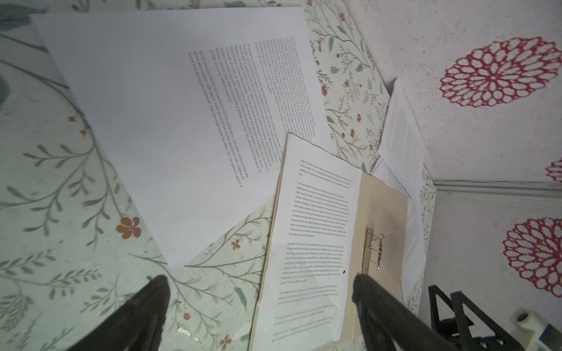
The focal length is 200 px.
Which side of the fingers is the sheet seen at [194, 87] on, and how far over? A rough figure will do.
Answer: The lateral move that lines the hand up with the sheet seen at [194, 87] is 7 cm left.
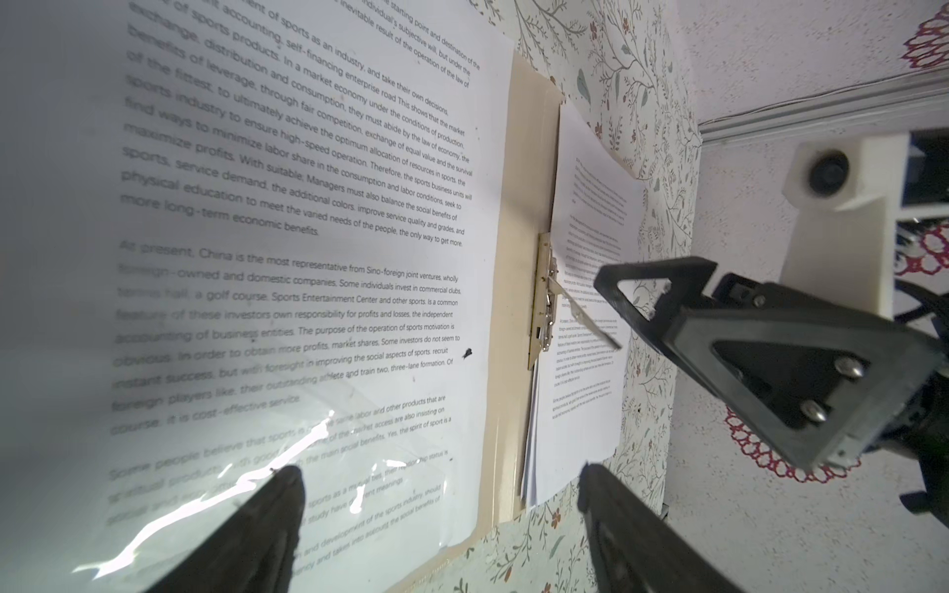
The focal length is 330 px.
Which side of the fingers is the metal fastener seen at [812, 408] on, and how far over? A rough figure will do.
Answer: The lateral move that lines the hand up with the metal fastener seen at [812, 408] is 16 cm right.
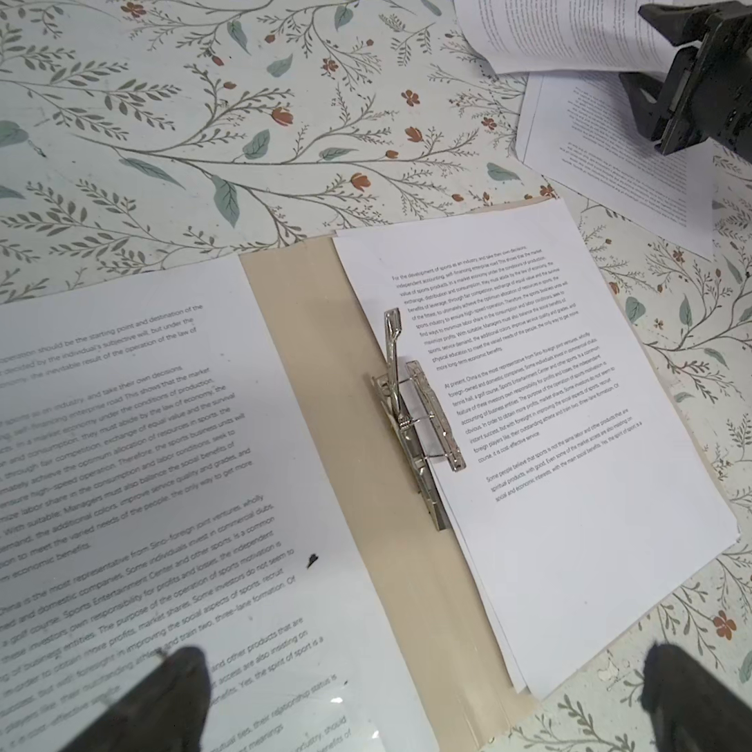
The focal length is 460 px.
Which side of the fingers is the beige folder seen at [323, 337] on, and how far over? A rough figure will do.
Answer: The lateral move that lines the hand up with the beige folder seen at [323, 337] is 7 cm left.
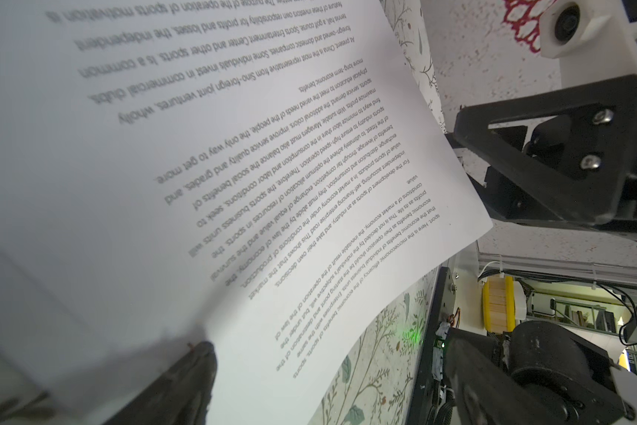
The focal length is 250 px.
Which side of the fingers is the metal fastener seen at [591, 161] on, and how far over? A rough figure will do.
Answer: The lateral move that lines the hand up with the metal fastener seen at [591, 161] is 13 cm right.
